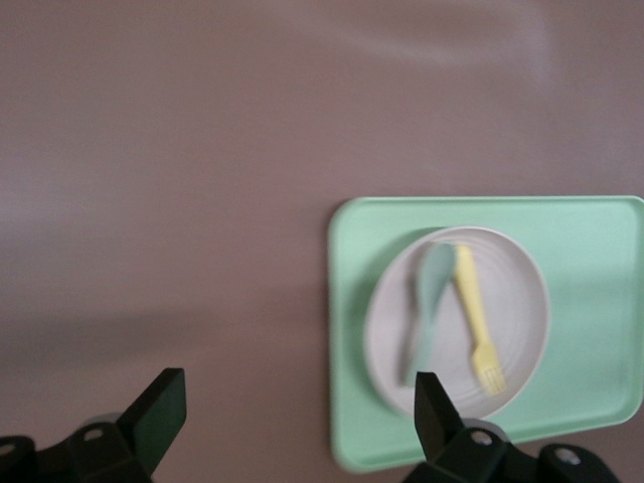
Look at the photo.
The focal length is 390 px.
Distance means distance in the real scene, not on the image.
direct distance the spot at (456, 26)–the spot at (626, 215): 11.3 in
the spot at (158, 320) depth from viewpoint: 12.9 in
direct distance the spot at (288, 242)–the spot at (560, 305): 12.2 in
the spot at (30, 353) distance to camera: 12.0 in
the spot at (560, 305) distance to camera: 16.7 in
camera-to-spot at (626, 215) distance: 17.3 in
